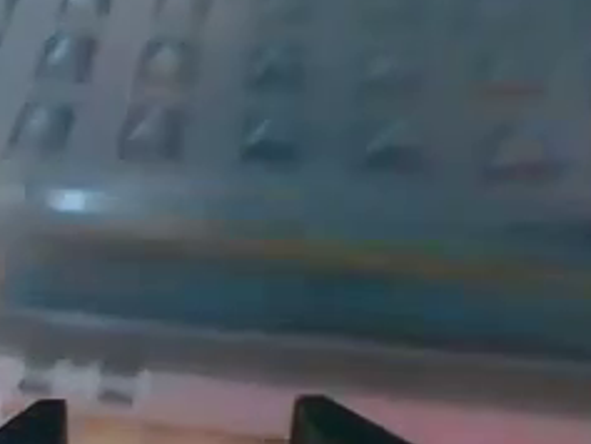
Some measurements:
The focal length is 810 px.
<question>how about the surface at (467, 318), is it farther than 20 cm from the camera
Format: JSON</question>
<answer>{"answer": false}</answer>
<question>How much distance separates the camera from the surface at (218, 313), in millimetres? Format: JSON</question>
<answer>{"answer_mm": 116}</answer>
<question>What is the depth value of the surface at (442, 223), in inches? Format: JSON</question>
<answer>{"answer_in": 4.5}</answer>
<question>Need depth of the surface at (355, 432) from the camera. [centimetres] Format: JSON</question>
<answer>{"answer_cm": 9.4}</answer>
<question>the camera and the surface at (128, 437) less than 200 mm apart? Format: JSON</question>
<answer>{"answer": true}</answer>
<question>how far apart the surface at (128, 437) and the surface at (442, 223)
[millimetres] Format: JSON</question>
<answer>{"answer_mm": 79}</answer>
